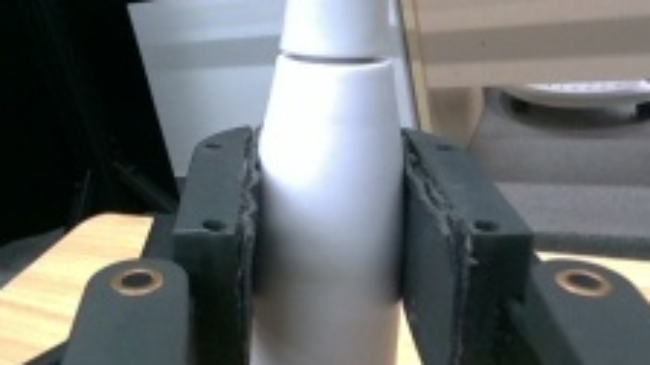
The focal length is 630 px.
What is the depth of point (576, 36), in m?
1.230
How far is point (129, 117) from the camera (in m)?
1.470
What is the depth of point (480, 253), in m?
0.073
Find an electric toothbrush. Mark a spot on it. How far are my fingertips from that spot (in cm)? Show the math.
Where the fingertips would meet: at (321, 178), depth: about 11.2 cm
Electric toothbrush: at (329, 230), depth: about 9.1 cm
Ahead = object depth - fingertip depth = 9.1 - 11.2 = -2.1 cm
Right of the fingertips: about -0.1 cm
Down from the fingertips: about 0.6 cm
Straight-line distance = sqrt(ahead^2 + right^2 + down^2) = sqrt((-2.1)^2 + (-0.1)^2 + 0.6^2) = 2.2 cm
